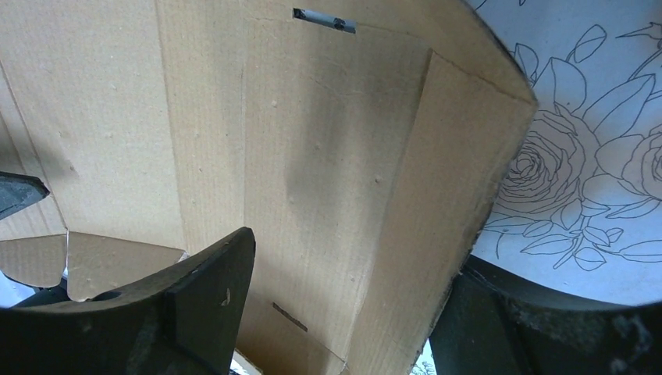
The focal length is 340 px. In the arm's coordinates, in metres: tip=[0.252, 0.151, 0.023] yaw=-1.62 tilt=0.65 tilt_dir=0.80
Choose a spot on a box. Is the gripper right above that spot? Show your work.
Box: at (208, 117)
Going straight down, the gripper lands at: (343, 222)
Error right in the image ≈ -0.084 m
Error up in the image ≈ 0.039 m
Image right, in the arm's axes = (cos(yaw), sin(yaw)) = (cos(-1.62), sin(-1.62)) = (-0.049, -0.999)
Image up, in the arm's axes = (-sin(yaw), cos(yaw)) = (0.999, -0.049)
Move = error right × image right + error up × image up = -0.084 × (-0.049, -0.999) + 0.039 × (0.999, -0.049) = (0.043, 0.082) m
Goal = tip + move = (0.252, 0.151) + (0.043, 0.082) = (0.295, 0.233) m
Length of the move = √(0.043² + 0.082²) = 0.093 m
Lined up (within 0.02 m)? 0.093 ≥ 0.02, so no
